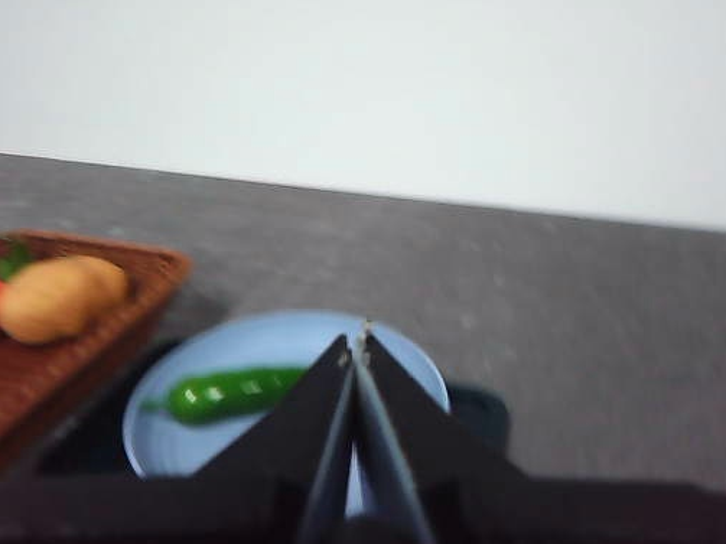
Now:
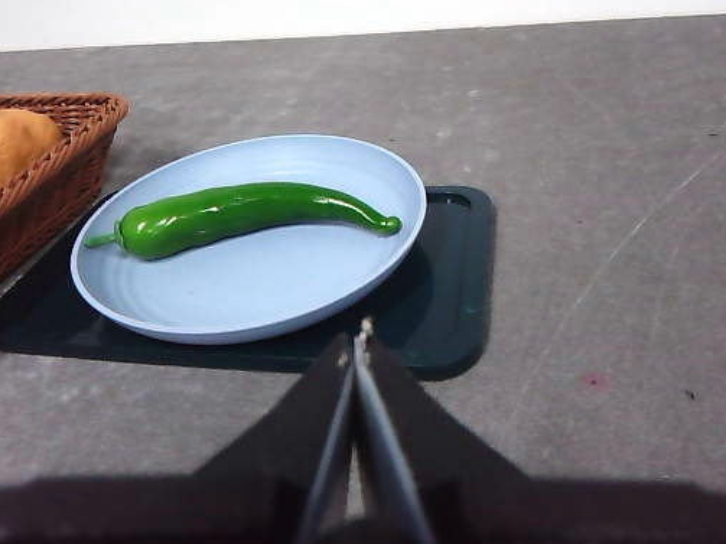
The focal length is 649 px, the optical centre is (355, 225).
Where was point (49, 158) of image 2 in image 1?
[118, 317]
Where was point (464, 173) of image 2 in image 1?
[484, 371]
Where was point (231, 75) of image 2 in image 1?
[279, 224]
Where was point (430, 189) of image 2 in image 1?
[452, 385]
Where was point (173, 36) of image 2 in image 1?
[231, 173]
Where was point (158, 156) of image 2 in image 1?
[205, 304]
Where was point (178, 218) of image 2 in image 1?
[222, 394]
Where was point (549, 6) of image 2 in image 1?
[576, 200]
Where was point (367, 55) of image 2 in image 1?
[405, 222]
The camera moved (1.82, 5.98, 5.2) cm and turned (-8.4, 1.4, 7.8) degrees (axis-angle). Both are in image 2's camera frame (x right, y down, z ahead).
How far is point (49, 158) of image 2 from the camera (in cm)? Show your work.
In image 1: (118, 317)
Lens distortion: small
Without the rotation = (118, 317) rotated by (8.4, -1.4, -7.8) degrees = (111, 254)
Disparity in y = 254 − 158 = 96 px
Pixels from centre = 254 − 225 = 29 px
Depth = (focal length × move down − pixels from centre × move ahead) / disparity = (649 × 5.98 − 29 × 5.2) / 96 = (3881.02 − 150.8) / 96 = 3730.22 / 96 = 38.9 cm
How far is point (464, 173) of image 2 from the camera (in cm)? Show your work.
In image 1: (484, 371)
Lens distortion: small
Without the rotation = (484, 371) rotated by (8.4, -1.4, -7.8) degrees = (477, 256)
Disparity in y = 256 − 173 = 83 px
Pixels from centre = 256 − 225 = 31 px
Depth = (focal length × move down − pixels from centre × move ahead) / disparity = (649 × 5.98 − 31 × 5.2) / 83 = (3881.02 − 161.2) / 83 = 3719.82 / 83 = 44.8 cm
